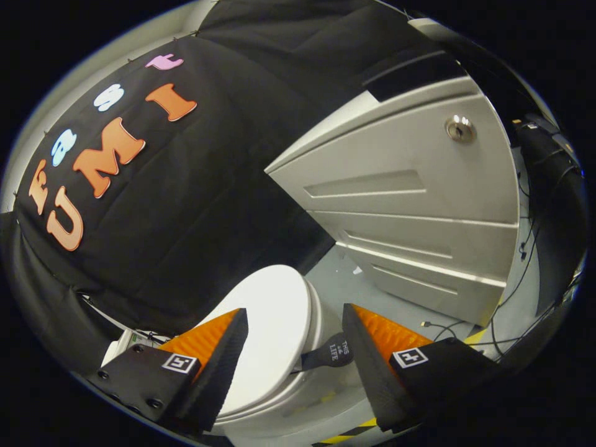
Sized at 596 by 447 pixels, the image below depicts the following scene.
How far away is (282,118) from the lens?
0.90m

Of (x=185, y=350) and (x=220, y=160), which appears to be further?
(x=220, y=160)

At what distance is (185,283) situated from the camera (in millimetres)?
838

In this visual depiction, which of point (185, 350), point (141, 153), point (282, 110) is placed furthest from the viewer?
point (282, 110)

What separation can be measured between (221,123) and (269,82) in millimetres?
412

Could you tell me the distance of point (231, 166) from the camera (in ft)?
2.79

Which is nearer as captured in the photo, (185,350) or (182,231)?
(185,350)

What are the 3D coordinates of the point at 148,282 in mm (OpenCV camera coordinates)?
(-744, 332, 742)

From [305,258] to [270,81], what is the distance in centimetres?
117.5

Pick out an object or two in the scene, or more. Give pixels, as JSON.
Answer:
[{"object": "white toilet", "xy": [288, 397]}, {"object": "grey metal cabinet", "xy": [419, 198]}]

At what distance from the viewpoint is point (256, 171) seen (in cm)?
90.9

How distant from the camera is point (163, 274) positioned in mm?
780

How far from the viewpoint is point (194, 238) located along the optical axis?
2.725 ft

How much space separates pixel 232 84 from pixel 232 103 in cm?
16.0

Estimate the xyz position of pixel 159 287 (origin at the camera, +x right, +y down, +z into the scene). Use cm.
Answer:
(-69.2, 36.8, 77.5)

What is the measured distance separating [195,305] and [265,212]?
0.68m

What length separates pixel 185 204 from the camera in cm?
78.7

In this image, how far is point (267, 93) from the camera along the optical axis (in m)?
0.83
